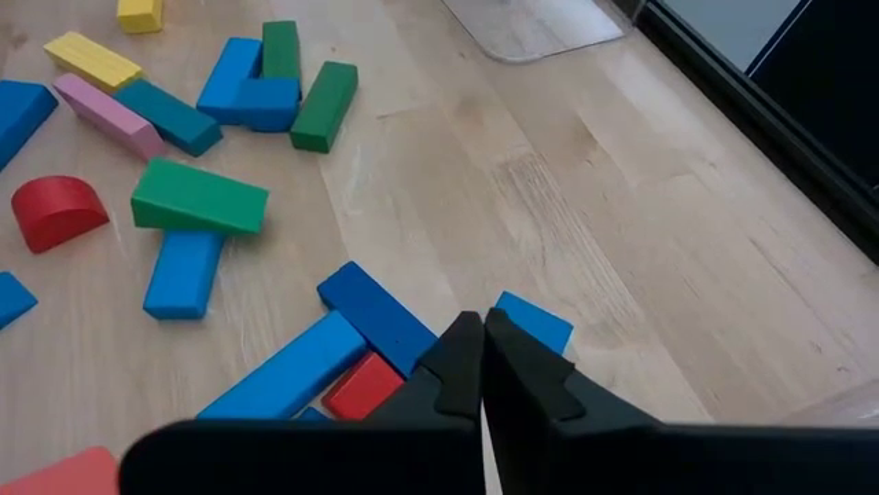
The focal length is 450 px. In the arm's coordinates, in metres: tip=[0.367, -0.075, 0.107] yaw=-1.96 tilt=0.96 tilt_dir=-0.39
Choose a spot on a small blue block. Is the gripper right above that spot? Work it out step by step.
Small blue block: pixel (181, 283)
Where the gripper would land: (461, 432)
Offset right in the image: about -0.138 m
Offset up in the image: about 0.063 m
Image right, in the arm's axes = (cos(yaw), sin(yaw)) = (cos(-1.96), sin(-1.96)) = (-0.379, -0.925)
Image up, in the arm's axes = (-sin(yaw), cos(yaw)) = (0.925, -0.379)
Move = offset right * image right + offset up * image up = -0.138 * (-0.379, -0.925) + 0.063 * (0.925, -0.379) = (0.111, 0.104) m
Target = tip + move = (0.367, -0.075) + (0.111, 0.104) = (0.478, 0.029) m
Length of the move = sqrt(0.111^2 + 0.104^2) = 0.152 m
Lined up (within 0.02 m)? 0.152 >= 0.02, so no
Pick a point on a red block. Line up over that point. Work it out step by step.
Red block: pixel (59, 212)
Where the gripper would land: (461, 432)
Offset right in the image: about -0.210 m
Offset up in the image: about 0.099 m
Image right, in the arm's axes = (cos(yaw), sin(yaw)) = (cos(-1.96), sin(-1.96)) = (-0.379, -0.925)
Image up, in the arm's axes = (-sin(yaw), cos(yaw)) = (0.925, -0.379)
Move = offset right * image right + offset up * image up = -0.210 * (-0.379, -0.925) + 0.099 * (0.925, -0.379) = (0.171, 0.157) m
Target = tip + move = (0.367, -0.075) + (0.171, 0.157) = (0.538, 0.082) m
Length of the move = sqrt(0.171^2 + 0.157^2) = 0.232 m
Already lined up (within 0.02 m)? 0.232 >= 0.02, so no
